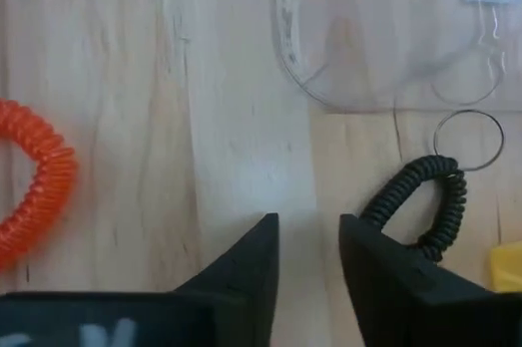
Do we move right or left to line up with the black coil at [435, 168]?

right

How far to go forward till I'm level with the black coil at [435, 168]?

2.9cm

